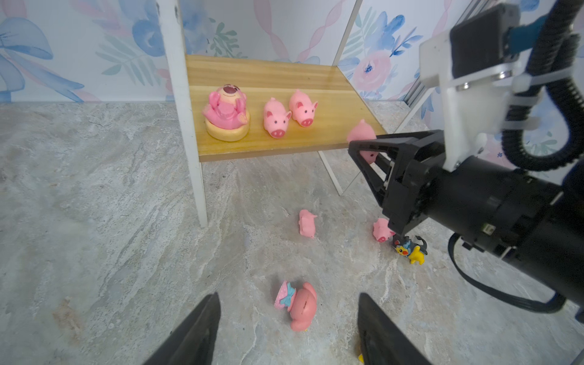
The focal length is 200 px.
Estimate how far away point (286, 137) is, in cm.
26.6
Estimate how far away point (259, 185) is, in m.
0.410
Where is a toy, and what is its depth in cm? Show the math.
Location: (299, 299)
Endpoints: (276, 297), (315, 312)
Span in the image = √((315 - 276)² + (312 - 297)²) = 42 px
Real span ≈ 5.6 cm
Depth = focal length · real span / span in the image = 200 · 5.6 / 42 = 26.7 cm
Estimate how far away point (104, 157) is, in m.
0.365
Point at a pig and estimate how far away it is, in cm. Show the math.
Location: (276, 118)
Endpoints: (270, 134), (280, 103)
Span in the image = √((280 - 270)² + (134 - 103)²) = 33 px
Real span ≈ 4.1 cm
Depth = focal length · real span / span in the image = 200 · 4.1 / 33 = 24.8 cm
